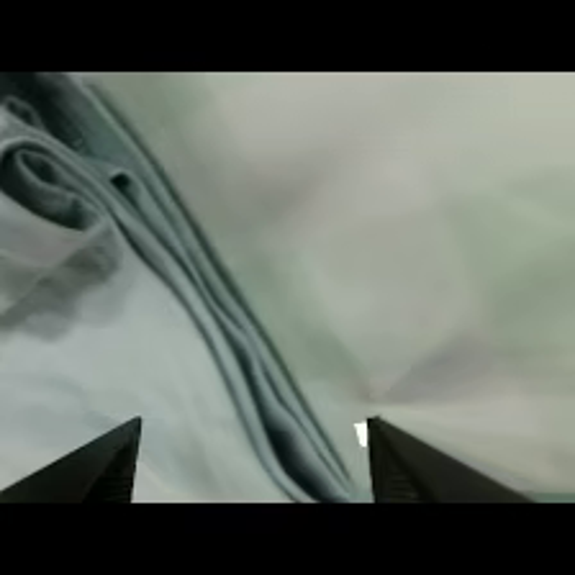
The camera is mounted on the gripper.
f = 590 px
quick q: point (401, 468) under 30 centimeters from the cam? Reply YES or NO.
YES

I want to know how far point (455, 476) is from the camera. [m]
0.146 meters

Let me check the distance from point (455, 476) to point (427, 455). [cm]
1.4 centimeters

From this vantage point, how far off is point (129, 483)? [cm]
18.0 centimeters

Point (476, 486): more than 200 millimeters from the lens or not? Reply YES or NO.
NO

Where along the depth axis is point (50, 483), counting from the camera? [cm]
13.9 centimeters

